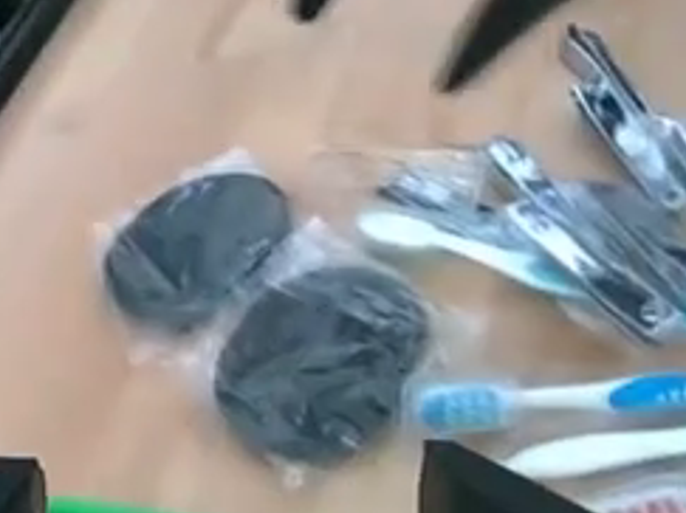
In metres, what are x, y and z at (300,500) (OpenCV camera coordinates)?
(-0.016, 0.089, 0.333)

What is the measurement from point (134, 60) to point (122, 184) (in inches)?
4.44

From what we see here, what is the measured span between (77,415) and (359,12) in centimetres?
29.2

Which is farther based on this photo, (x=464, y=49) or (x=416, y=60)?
(x=416, y=60)

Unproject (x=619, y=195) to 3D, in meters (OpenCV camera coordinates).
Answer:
(0.107, -0.023, 0.401)

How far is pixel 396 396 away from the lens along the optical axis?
1.145ft

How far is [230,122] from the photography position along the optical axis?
0.492 meters

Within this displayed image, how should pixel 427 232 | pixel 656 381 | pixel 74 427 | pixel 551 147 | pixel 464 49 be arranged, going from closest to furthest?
pixel 464 49 < pixel 656 381 < pixel 74 427 < pixel 427 232 < pixel 551 147

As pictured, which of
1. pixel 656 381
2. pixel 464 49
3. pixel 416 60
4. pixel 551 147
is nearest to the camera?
pixel 464 49

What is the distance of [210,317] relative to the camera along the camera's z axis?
15.50 inches

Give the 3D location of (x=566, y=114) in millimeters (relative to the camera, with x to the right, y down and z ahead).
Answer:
(99, -65, 458)

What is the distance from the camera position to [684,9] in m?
0.499

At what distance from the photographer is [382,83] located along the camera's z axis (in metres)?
0.495

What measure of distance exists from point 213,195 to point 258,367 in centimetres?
10.9

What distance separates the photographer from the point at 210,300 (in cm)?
39.6

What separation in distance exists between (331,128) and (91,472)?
0.710 feet

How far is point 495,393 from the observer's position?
13.43 inches

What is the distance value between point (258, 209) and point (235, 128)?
77 millimetres

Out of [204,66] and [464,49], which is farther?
[204,66]

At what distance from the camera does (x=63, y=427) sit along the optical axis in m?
0.367

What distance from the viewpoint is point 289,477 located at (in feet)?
1.111

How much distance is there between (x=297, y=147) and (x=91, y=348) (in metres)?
0.148
